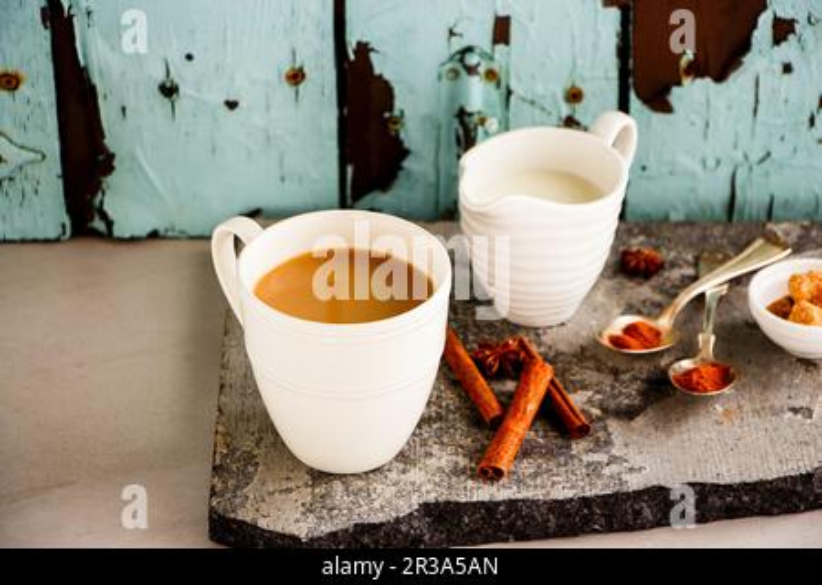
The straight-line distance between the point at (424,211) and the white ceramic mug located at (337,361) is nine inches.
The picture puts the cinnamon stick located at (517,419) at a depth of thirty-four inches.
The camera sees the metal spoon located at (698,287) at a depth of thirty-seven inches.
